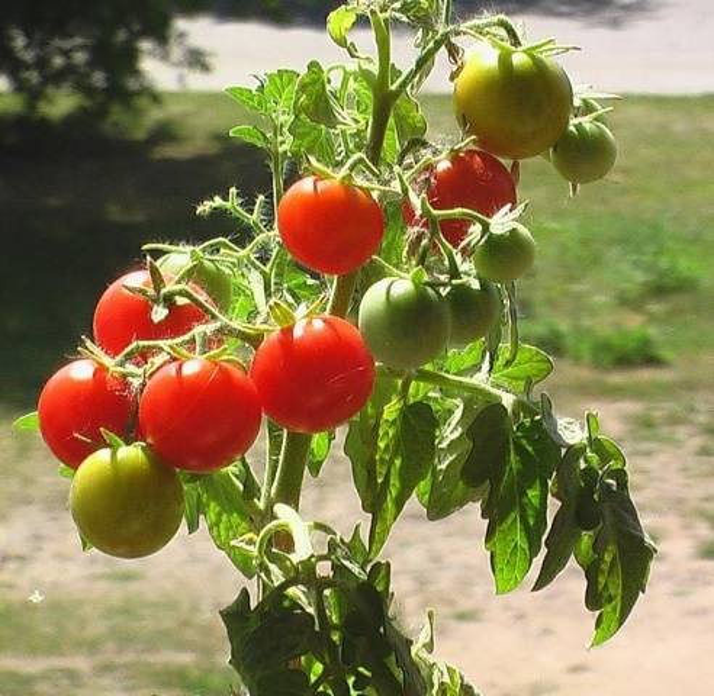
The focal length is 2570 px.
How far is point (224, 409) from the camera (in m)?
0.649
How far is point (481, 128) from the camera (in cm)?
67.0
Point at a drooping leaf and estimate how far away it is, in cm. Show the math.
Location: (617, 560)
Endpoints: (607, 640), (623, 471)
Size in pixels = √((623 − 607)² + (640 − 471)²) = 170 px
Actual size ≈ 4.7 cm
Distance = focal length × actual size / size in pixels = 2570 × 4.7 / 170 = 71.1 cm
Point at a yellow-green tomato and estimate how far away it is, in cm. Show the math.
Location: (513, 100)
Endpoints: (462, 70), (562, 131)
Size in pixels = √((562 − 462)² + (131 − 70)²) = 117 px
Actual size ≈ 3.0 cm
Distance = focal length × actual size / size in pixels = 2570 × 3.0 / 117 = 65.9 cm
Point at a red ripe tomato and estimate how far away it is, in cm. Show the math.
Location: (314, 374)
Endpoints: (260, 399), (367, 348)
Size in pixels = √((367 − 260)² + (399 − 348)²) = 119 px
Actual size ≈ 3.0 cm
Distance = focal length × actual size / size in pixels = 2570 × 3.0 / 119 = 64.8 cm
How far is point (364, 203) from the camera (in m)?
0.661
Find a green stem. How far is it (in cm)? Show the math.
Location: (341, 282)
Endpoints: (289, 503), (380, 16)
Size in pixels = √((380 − 289)² + (503 − 16)²) = 495 px
Actual size ≈ 13.3 cm
Distance = focal length × actual size / size in pixels = 2570 × 13.3 / 495 = 69.1 cm
